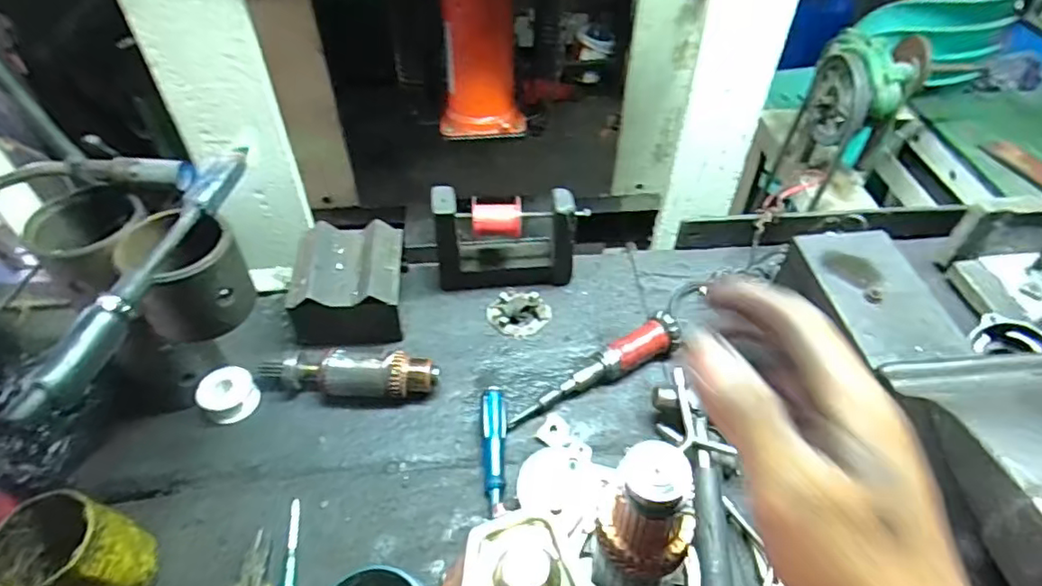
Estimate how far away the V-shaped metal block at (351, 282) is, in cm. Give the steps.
Endpoints: (327, 222), (327, 346)
True span: about 14.5 cm
Span in pixels = 346 - 222 = 124 px
Focal length: about 590 px
Distance = focal length * true span / span in pixels = 590 * 14.5 / 124 = 69.0 cm
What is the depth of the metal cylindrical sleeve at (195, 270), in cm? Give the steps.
Endpoints: (153, 214), (223, 335)
True span: about 11.9 cm
Span in pixels = sqrt((223 - 153)^2 + (335 - 214)^2) = 140 px
Distance = focal length * true span / span in pixels = 590 * 11.9 / 140 = 50.1 cm
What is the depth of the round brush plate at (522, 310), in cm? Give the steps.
Endpoints: (485, 313), (551, 313)
True span: about 8.1 cm
Span in pixels = 551 - 485 = 66 px
Distance = focal length * true span / span in pixels = 590 * 8.1 / 66 = 72.4 cm
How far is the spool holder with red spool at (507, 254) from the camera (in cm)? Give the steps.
Endpoints: (435, 238), (575, 238)
True span: about 16.6 cm
Span in pixels = 575 - 435 = 140 px
Distance = focal length * true span / span in pixels = 590 * 16.6 / 140 = 70.0 cm
